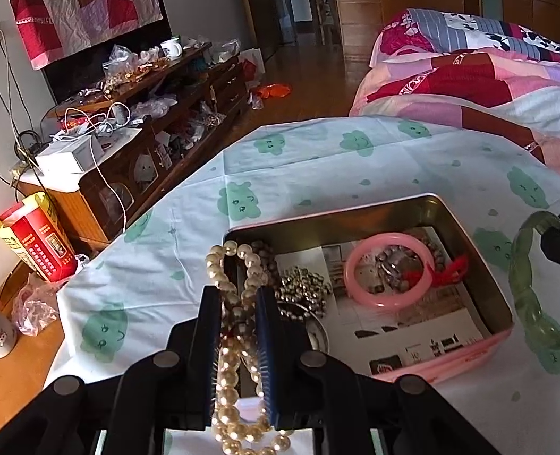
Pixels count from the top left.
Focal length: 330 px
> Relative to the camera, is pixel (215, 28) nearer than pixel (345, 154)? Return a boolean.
false
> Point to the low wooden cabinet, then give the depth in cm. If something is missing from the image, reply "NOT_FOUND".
(147, 143), 125.4 centimeters
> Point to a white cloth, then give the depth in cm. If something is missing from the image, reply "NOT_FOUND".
(365, 175), 38.7 centimeters
